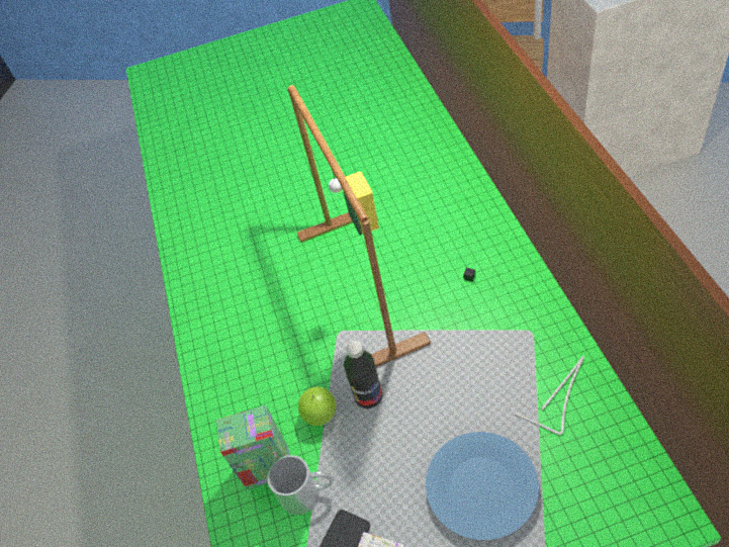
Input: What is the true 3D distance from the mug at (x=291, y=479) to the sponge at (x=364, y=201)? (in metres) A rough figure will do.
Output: 0.5 meters
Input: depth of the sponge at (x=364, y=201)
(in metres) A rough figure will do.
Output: 1.3 meters
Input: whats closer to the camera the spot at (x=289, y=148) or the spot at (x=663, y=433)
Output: The spot at (x=663, y=433)
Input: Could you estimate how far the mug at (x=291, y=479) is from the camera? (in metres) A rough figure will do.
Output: 1.4 meters
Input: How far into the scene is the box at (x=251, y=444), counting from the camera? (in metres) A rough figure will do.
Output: 1.3 meters
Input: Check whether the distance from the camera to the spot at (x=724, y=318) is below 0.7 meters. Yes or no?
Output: No
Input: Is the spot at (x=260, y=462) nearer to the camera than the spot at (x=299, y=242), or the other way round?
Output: The spot at (x=260, y=462)
